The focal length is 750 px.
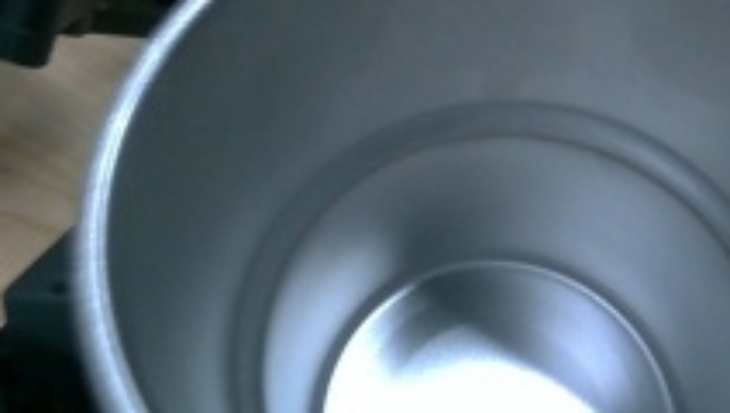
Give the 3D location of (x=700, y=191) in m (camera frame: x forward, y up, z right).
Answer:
(0.084, 0.002, 0.039)

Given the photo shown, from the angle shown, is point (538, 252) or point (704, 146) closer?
point (704, 146)

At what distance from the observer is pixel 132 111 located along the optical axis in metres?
0.063

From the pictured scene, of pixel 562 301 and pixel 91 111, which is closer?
pixel 562 301

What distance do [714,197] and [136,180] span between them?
0.202ft

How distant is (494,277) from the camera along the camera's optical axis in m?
0.110

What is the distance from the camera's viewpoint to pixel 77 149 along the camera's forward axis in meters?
0.177

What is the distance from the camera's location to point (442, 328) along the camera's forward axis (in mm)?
110

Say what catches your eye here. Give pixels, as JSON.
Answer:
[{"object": "steel cup", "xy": [566, 228]}]

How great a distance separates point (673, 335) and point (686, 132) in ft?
0.097

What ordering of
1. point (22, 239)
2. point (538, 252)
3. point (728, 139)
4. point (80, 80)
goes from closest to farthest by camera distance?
1. point (728, 139)
2. point (538, 252)
3. point (22, 239)
4. point (80, 80)

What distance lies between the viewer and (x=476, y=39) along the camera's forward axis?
8.3 centimetres

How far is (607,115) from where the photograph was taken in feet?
0.281

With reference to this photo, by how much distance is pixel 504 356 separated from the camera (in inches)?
4.21

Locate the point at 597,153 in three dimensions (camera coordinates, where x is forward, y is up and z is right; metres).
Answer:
(0.090, 0.007, 0.029)

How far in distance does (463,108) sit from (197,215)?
0.112 ft

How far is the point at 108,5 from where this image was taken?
15.6cm

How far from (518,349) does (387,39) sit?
5.0 centimetres
